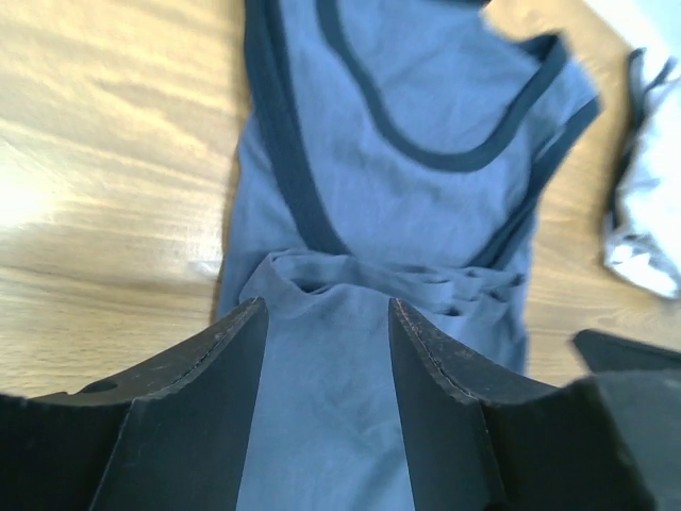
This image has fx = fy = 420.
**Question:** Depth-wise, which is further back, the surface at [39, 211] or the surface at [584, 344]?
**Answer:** The surface at [584, 344].

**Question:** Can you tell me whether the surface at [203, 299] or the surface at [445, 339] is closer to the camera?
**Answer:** The surface at [445, 339].

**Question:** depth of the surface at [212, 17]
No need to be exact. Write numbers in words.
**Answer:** Twenty centimetres.

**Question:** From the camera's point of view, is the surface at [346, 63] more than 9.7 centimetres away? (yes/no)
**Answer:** Yes.

